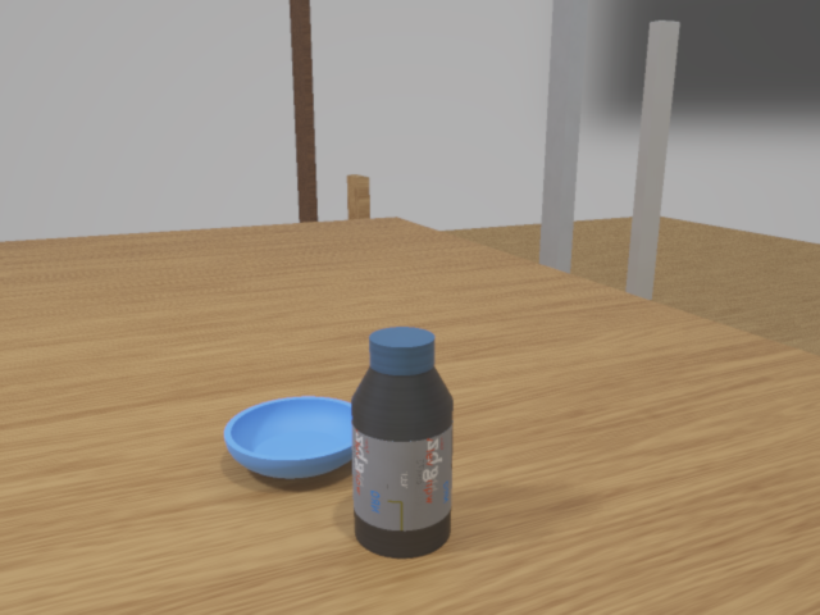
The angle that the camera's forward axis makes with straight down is 74°.
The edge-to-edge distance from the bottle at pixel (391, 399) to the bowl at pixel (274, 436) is 1.1 inches.
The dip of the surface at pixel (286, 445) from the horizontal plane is 0°.
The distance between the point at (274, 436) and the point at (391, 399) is 6.0 inches.
